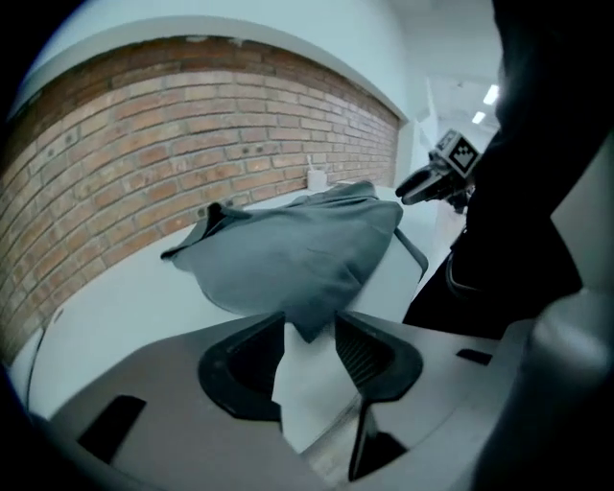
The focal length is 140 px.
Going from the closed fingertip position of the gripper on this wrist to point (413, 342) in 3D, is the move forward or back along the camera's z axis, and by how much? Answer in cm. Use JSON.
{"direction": "back", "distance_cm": 5.8}

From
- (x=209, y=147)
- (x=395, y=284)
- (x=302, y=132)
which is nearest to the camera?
(x=395, y=284)

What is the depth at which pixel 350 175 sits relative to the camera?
38.74 inches

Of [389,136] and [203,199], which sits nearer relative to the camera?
[203,199]

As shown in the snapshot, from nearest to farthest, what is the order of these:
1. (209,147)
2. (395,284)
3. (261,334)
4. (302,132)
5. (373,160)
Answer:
(261,334)
(395,284)
(209,147)
(302,132)
(373,160)

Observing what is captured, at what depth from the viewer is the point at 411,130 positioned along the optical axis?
1.293m

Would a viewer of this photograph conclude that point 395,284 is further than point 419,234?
No

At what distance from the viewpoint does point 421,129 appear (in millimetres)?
1726

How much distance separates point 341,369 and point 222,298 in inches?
6.72

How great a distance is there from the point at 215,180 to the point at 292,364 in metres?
0.574

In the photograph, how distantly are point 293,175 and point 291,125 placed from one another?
9.29 inches

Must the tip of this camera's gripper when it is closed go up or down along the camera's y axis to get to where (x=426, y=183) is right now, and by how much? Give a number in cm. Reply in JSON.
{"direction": "up", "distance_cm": 17.6}

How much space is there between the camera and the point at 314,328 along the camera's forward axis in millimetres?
140

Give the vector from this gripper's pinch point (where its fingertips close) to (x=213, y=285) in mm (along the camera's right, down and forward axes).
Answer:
(-158, 11, 81)

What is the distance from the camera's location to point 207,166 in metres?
0.401

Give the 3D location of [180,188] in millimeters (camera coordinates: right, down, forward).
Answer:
(-433, -182, 365)

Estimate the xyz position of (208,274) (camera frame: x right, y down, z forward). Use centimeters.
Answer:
(-17.1, 5.3, 20.8)

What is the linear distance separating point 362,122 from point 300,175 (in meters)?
0.732

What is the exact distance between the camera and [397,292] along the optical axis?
177 millimetres

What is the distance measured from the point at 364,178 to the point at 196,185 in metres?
1.182

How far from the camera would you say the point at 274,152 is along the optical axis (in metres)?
0.556

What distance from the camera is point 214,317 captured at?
151 millimetres

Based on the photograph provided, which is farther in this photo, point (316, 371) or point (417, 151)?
point (417, 151)

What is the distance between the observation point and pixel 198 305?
165 millimetres

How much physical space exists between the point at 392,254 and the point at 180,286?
0.383m

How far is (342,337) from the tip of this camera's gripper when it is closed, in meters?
0.028

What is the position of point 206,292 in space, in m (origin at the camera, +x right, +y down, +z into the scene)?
(-0.157, 0.075, 0.183)
